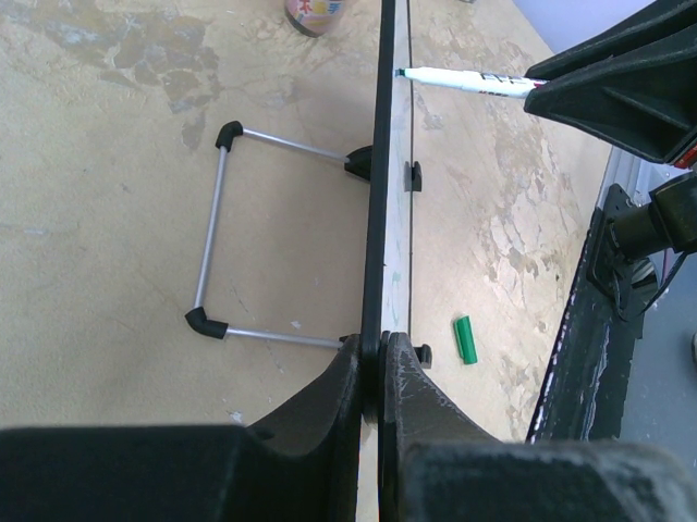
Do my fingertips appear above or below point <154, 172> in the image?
below
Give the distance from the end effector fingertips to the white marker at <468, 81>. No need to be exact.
15 cm
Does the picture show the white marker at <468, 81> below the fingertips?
no
